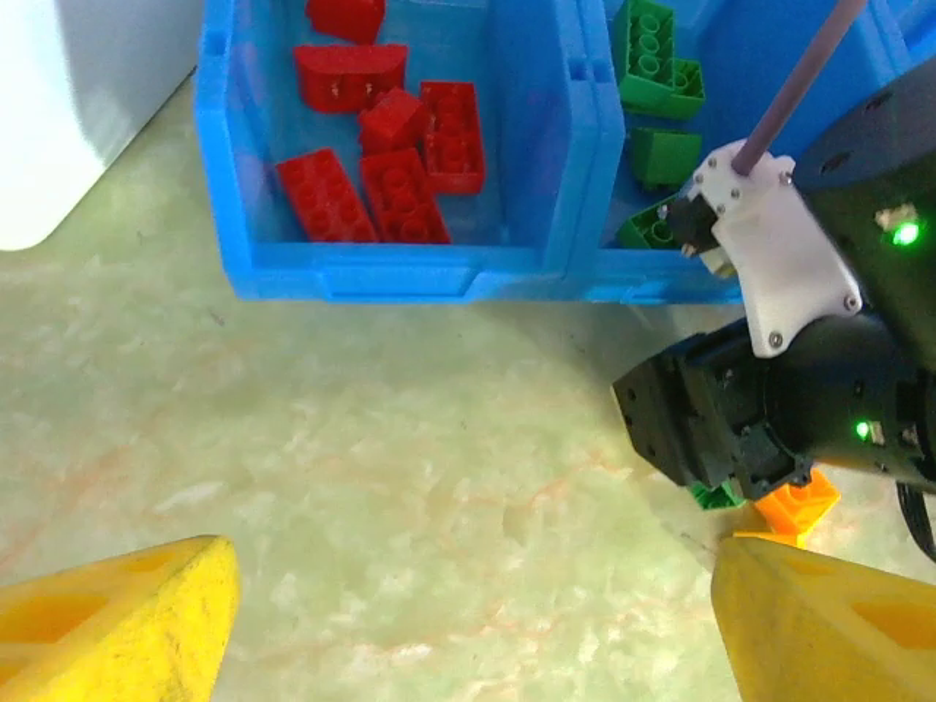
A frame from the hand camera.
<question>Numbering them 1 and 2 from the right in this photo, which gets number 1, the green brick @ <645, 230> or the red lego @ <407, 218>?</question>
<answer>the green brick</answer>
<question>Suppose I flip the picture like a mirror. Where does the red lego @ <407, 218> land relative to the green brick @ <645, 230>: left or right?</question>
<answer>right</answer>
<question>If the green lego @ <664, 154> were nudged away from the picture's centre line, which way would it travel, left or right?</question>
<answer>right</answer>
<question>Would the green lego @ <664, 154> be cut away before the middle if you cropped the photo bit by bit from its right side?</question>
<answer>yes</answer>
